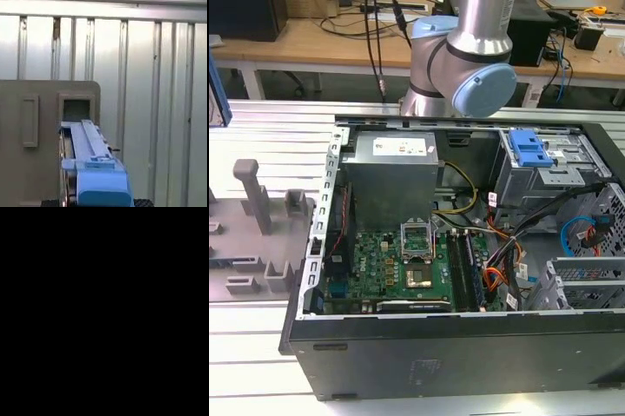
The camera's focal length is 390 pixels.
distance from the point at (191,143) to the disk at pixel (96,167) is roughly 13.6in
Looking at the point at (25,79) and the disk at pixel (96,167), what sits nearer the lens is the disk at pixel (96,167).
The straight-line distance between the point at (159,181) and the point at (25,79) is 7.8in.
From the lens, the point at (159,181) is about 18.9in away.
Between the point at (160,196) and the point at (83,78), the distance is 6.6in.
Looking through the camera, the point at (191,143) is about 19.0in away.
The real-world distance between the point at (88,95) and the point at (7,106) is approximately 3.8in.
